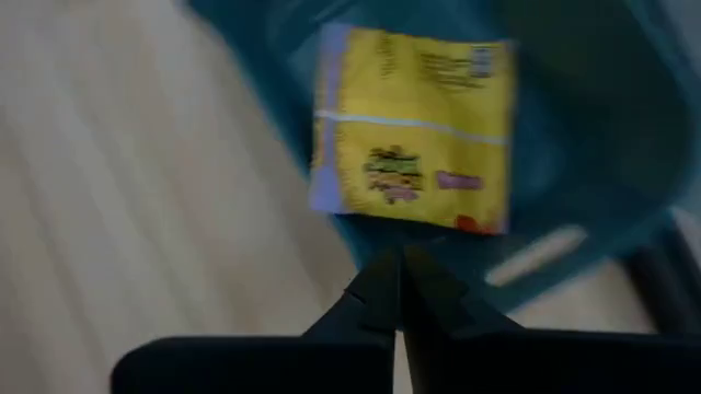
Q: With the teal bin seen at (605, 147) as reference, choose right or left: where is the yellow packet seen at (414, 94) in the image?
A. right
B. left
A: B
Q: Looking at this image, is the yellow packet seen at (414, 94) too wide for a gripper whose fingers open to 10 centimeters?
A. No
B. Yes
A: A
